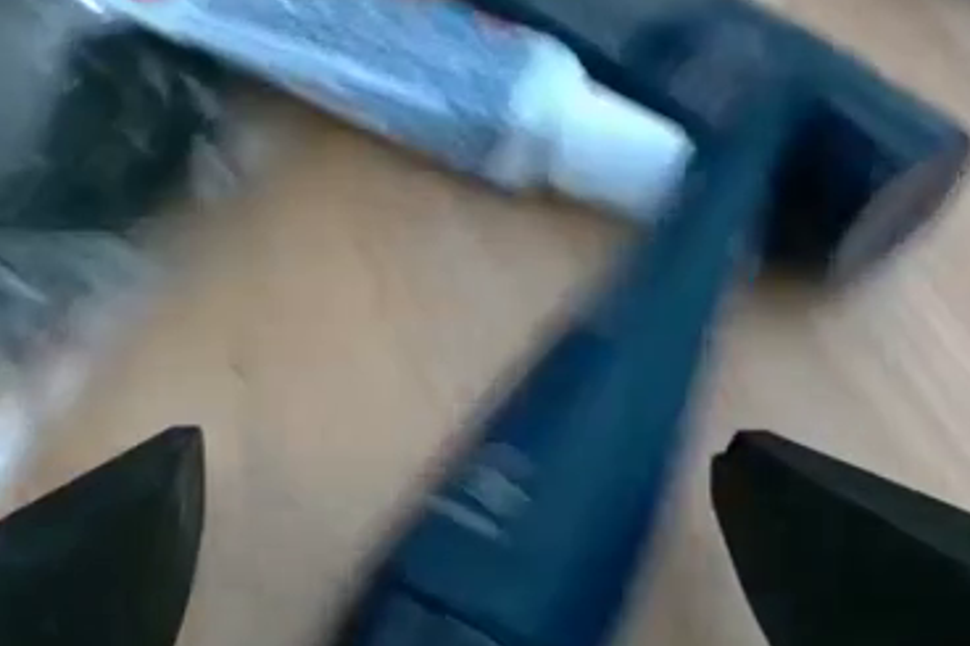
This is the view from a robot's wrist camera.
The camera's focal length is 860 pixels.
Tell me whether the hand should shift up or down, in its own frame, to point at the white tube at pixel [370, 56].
up

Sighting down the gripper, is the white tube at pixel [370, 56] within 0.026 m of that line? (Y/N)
N

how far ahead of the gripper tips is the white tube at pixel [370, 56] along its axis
4.7 cm

